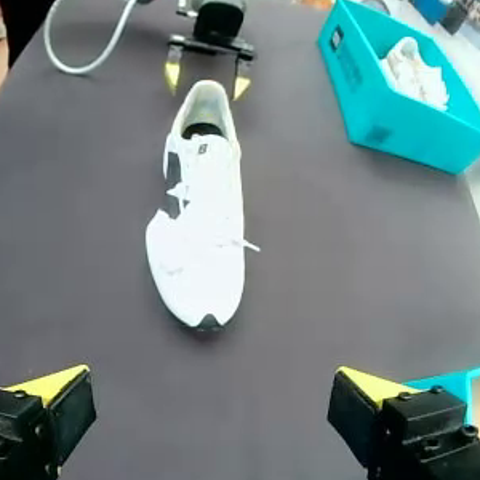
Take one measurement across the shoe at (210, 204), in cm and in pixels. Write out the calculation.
Physical span ≈ 9.8 cm
Opposite edges: (156, 213), (241, 199)
Span in pixels = √((241 − 156)² + (213 − 199)²) = 86 px
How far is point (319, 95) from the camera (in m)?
0.588
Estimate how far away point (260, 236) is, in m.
0.439
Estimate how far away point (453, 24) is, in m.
3.111
